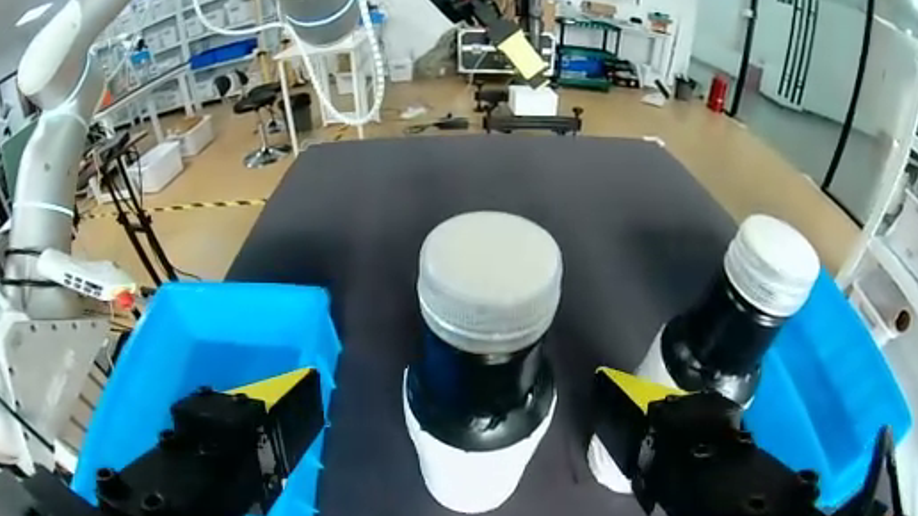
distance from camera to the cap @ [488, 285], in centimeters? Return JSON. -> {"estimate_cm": 9.2}
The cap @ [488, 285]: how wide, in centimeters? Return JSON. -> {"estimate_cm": 3.6}
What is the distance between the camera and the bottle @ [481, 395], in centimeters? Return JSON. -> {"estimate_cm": 10.9}
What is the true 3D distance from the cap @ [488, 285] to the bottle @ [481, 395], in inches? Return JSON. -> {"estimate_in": 1.6}
